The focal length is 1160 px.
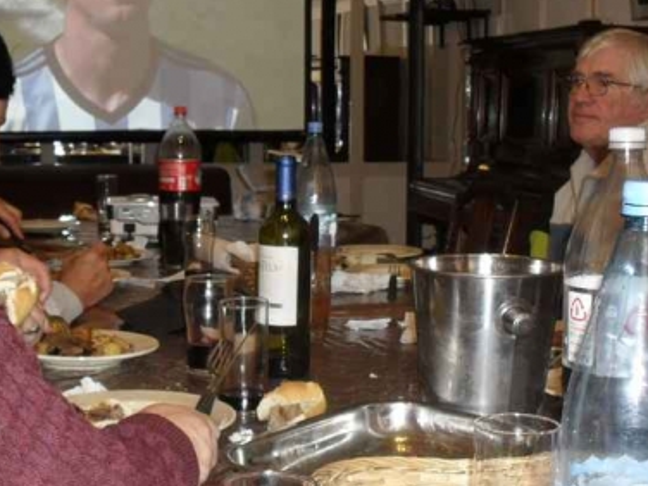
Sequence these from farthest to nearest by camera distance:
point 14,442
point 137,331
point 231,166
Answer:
point 231,166 → point 137,331 → point 14,442

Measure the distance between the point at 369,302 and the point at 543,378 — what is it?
1137 mm

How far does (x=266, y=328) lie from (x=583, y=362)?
748mm

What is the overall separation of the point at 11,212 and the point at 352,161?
187 inches

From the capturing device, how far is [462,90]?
775 centimetres

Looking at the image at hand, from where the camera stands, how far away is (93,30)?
23.8 feet

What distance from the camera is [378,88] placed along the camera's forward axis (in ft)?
26.5

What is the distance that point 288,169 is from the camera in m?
1.75

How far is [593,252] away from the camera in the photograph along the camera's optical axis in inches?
58.4

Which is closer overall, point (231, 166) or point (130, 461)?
point (130, 461)

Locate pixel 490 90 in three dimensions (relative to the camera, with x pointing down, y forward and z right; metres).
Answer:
(-0.80, 6.11, 0.87)

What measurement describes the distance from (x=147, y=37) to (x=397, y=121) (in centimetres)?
190

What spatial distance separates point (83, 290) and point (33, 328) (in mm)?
518

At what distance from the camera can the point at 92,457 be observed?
96 cm

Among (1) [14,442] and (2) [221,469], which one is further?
(2) [221,469]

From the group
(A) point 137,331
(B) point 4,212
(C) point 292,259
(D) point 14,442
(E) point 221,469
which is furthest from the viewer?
(B) point 4,212

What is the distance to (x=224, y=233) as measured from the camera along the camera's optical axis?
363 cm

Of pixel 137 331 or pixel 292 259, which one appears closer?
pixel 292 259

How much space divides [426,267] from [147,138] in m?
6.18

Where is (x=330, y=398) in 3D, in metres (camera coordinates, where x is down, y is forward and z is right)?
(0.22, 1.59, 0.01)

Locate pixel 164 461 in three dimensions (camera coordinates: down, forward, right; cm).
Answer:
(21, 109, -15)

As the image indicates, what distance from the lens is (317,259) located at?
2.20 m

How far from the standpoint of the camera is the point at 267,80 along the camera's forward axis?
7.49 metres
